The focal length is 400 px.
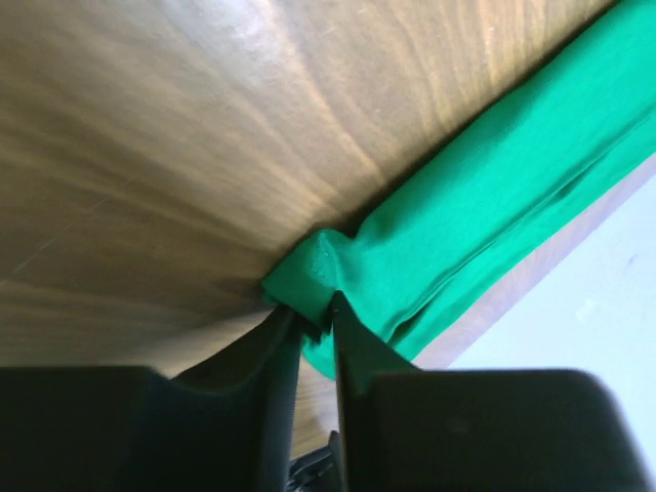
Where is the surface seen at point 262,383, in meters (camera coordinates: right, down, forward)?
(-0.012, 0.024, 0.072)

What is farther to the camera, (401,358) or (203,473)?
(401,358)

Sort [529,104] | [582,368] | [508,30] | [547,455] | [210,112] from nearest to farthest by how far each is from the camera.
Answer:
[547,455] < [210,112] < [508,30] < [529,104] < [582,368]

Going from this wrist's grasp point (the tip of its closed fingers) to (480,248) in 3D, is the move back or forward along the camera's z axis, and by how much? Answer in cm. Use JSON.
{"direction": "forward", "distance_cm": 8.6}

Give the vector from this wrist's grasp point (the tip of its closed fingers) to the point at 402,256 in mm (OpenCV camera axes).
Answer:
(36, -14, 19)

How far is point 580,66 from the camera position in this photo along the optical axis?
0.144m

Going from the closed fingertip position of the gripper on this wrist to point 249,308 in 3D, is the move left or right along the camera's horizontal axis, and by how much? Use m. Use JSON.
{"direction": "left", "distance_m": 0.022}

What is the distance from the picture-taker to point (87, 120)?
63 millimetres

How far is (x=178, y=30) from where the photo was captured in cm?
6.2

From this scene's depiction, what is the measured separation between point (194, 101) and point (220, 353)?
53 mm

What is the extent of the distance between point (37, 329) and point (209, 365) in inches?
1.58

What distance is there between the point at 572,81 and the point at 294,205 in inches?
4.67

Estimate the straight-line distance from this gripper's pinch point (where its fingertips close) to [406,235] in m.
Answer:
0.042

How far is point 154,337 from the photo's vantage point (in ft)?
0.378

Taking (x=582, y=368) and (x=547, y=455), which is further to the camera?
(x=582, y=368)

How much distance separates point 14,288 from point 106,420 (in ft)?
0.203

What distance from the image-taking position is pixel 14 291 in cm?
7.6

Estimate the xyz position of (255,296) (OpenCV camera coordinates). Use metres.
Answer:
(-0.025, 0.015, 0.134)

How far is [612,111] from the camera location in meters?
0.203

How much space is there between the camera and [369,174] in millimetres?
125

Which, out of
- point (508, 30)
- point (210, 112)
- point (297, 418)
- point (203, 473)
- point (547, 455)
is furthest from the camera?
point (297, 418)

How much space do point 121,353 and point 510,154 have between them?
6.12 inches

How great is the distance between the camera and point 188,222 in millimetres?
92

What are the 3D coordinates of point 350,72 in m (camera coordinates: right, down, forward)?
(0.004, -0.040, 0.090)

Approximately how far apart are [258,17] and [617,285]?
0.792 metres

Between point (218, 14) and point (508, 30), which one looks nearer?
point (218, 14)

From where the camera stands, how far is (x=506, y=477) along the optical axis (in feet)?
0.096
